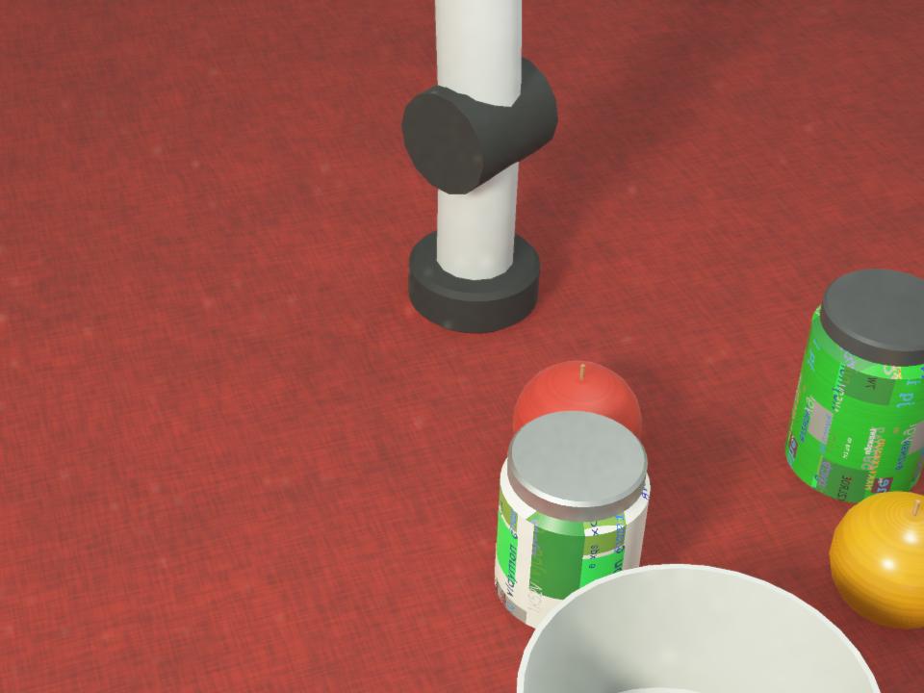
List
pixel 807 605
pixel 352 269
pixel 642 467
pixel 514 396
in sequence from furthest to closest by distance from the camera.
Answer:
pixel 352 269 → pixel 514 396 → pixel 642 467 → pixel 807 605

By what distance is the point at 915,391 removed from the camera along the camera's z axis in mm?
880

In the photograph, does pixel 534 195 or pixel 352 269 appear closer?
pixel 352 269

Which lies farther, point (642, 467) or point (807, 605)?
point (642, 467)

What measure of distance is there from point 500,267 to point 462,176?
0.304ft

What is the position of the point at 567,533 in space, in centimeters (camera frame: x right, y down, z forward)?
(5.5, 9.8, 79.9)

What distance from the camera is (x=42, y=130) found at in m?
1.255

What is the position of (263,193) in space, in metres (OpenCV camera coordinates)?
(-0.155, -0.119, 1.191)

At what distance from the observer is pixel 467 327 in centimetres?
105.6

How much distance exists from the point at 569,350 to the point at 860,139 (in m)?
0.388

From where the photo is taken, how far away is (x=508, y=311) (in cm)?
105.5

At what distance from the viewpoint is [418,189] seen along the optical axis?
1.203m

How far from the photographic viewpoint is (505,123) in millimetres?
973

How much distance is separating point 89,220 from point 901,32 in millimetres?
770

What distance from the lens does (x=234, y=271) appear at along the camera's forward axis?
1.112 meters

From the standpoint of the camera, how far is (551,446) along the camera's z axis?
2.699ft

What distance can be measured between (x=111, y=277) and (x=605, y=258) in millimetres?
361

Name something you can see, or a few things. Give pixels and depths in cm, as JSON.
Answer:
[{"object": "jar", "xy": [568, 509], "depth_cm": 79.2}]
